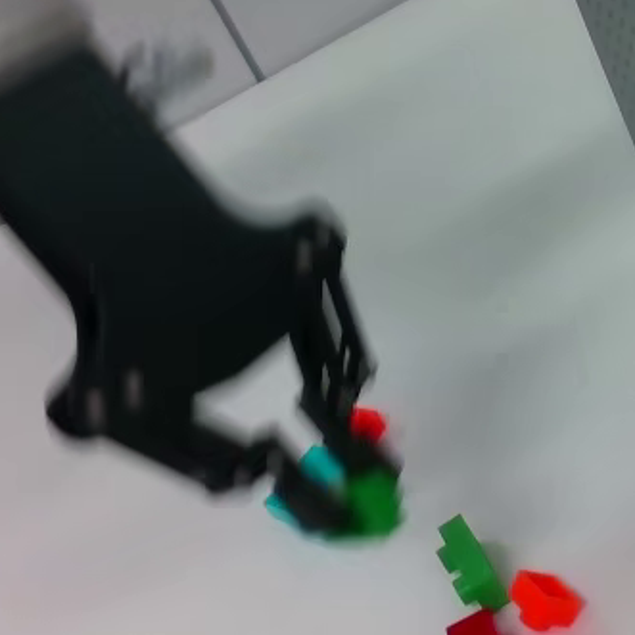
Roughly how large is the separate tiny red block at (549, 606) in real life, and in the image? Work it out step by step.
Physical span ≈ 2.1 cm
Endpoints: (513, 582), (572, 622)
Apparent span = √((572 - 513)² + (622 - 582)²) = 71 px
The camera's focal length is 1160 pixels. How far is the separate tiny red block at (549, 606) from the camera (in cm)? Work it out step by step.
Depth = focal length × physical span / apparent span = 1160 × 2.1 / 71 = 34.3 cm
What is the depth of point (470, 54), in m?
0.710
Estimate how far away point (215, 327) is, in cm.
30.2
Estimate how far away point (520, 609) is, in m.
0.365
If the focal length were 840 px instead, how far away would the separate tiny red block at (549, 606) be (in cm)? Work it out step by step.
Depth = focal length × physical span / apparent span = 840 × 2.1 / 71 = 24.8 cm
